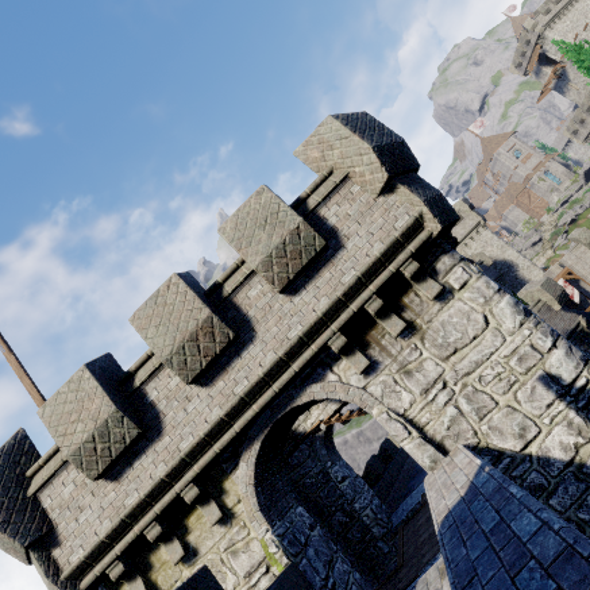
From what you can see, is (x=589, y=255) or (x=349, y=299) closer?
(x=349, y=299)

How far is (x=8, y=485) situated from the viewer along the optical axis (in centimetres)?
885

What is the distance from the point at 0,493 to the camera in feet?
28.6

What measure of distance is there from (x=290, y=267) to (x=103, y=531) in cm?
617

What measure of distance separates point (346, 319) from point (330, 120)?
13.1ft

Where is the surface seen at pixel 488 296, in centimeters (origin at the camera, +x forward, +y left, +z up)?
(812, -369, -2)

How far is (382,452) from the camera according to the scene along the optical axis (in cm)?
2181

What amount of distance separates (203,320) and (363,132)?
488 cm

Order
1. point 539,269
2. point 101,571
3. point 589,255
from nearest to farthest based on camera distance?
point 101,571, point 589,255, point 539,269

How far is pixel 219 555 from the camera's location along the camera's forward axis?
8233 millimetres

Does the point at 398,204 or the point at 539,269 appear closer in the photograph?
the point at 398,204

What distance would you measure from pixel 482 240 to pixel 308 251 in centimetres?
4813

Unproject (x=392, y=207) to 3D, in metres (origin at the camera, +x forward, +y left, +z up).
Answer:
(8.47, -1.93, 1.74)

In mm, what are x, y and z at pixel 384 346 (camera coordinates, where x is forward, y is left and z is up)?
(8377, -1750, -990)

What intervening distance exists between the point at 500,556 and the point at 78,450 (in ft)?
25.4

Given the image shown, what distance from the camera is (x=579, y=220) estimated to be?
72922 mm

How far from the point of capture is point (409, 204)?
330 inches

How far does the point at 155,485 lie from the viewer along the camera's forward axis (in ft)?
27.2

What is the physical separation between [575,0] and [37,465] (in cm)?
9207

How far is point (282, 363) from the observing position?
832 cm

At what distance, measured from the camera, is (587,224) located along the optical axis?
71048mm

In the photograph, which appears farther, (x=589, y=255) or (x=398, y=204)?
(x=589, y=255)

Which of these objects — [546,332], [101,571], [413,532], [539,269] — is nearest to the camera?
[546,332]
